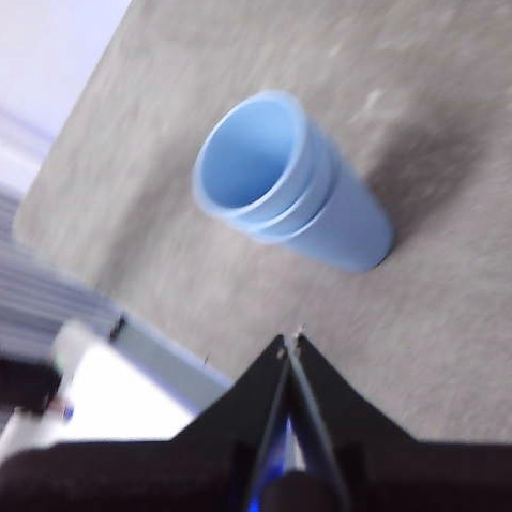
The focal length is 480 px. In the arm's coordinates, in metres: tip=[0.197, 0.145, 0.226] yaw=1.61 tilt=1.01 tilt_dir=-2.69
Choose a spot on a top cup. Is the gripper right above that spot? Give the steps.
Top cup: at (254, 163)
Spot straight below the gripper: (476, 450)
Error right in the picture ≈ -0.090 m
Error up in the picture ≈ 0.177 m
Picture right, in the arm's axes = (cos(yaw), sin(yaw)) = (cos(1.61), sin(1.61)) = (-0.039, 0.999)
Picture up, in the arm's axes = (-sin(yaw), cos(yaw)) = (-0.999, -0.039)
Move = error right × picture right + error up × picture up = -0.090 × (-0.039, 0.999) + 0.177 × (-0.999, -0.039) = (-0.173, -0.097) m
Goal = tip + move = (0.197, 0.145) + (-0.173, -0.097) = (0.024, 0.048) m
Distance to move = √((-0.173)² + (-0.097)²) = 0.198 m
Lined up (within 0.02 m)? 0.198 ≥ 0.02, so no
